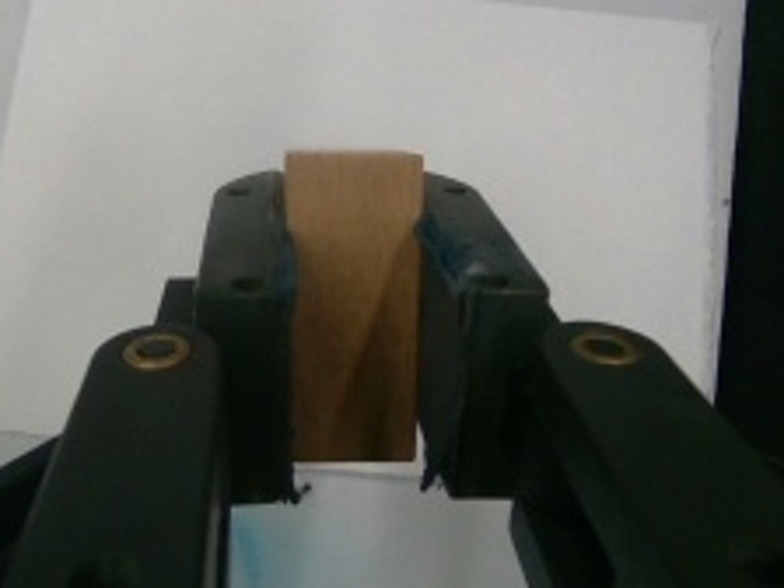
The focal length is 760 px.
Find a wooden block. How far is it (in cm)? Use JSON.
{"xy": [355, 190], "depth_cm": 9.3}
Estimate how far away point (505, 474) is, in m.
0.086
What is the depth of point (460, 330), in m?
0.082
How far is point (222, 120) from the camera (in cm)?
16.4
